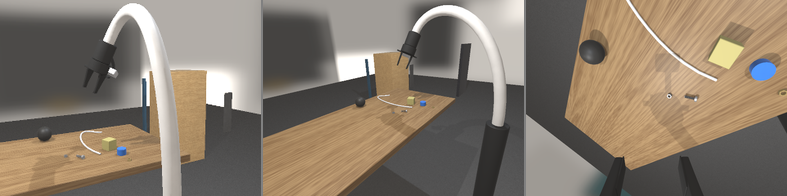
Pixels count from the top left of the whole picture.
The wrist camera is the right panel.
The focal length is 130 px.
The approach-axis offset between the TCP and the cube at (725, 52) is 161 millimeters.
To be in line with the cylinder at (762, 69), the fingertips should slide 206 millimeters right.
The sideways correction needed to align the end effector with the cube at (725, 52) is 133 millimeters right.
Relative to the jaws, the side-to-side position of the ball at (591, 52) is 158 millimeters left.
